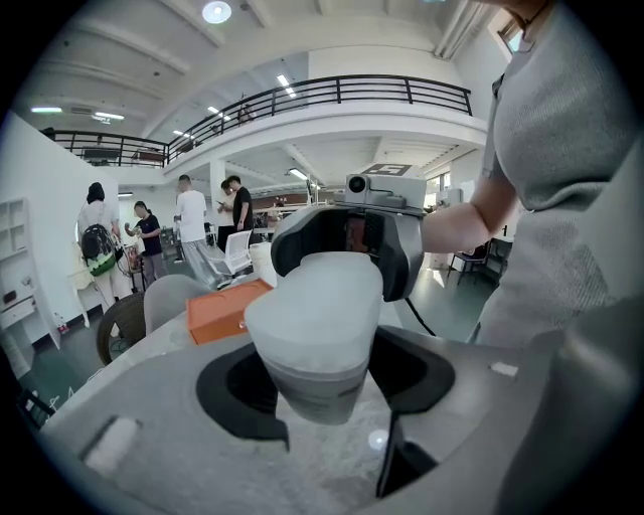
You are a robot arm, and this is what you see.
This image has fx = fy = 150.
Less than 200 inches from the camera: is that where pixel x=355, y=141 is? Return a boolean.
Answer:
true
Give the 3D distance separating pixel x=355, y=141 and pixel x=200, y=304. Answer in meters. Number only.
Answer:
3.673
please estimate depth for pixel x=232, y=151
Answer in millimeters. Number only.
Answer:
2375
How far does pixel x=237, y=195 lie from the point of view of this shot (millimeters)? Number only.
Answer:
2260
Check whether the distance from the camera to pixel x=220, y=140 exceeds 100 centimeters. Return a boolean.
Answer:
true
